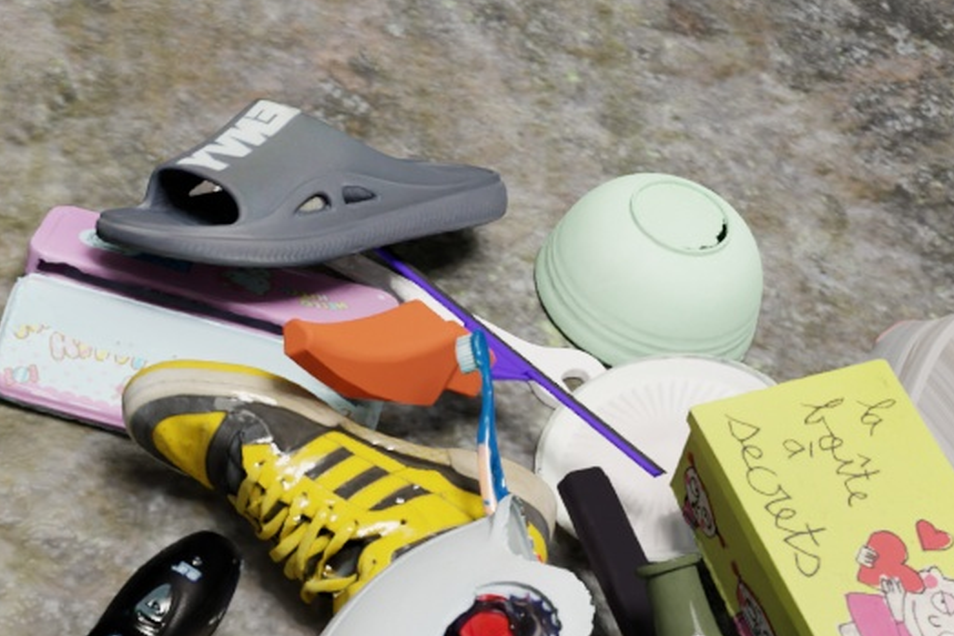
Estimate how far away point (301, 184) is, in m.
0.922
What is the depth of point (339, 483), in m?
0.808
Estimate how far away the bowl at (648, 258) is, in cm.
106.3
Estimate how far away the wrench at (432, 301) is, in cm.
102.9
